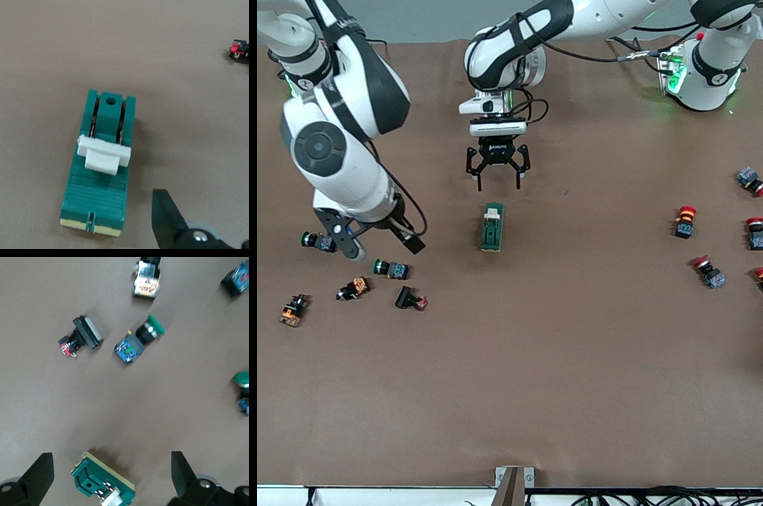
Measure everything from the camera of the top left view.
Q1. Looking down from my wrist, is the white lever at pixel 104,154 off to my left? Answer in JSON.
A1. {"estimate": false}

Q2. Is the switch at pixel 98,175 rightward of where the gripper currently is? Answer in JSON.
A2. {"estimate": true}

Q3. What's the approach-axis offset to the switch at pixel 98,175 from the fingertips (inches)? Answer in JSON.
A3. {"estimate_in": 1.6}

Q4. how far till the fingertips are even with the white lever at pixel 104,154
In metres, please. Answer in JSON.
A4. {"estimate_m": 0.035}

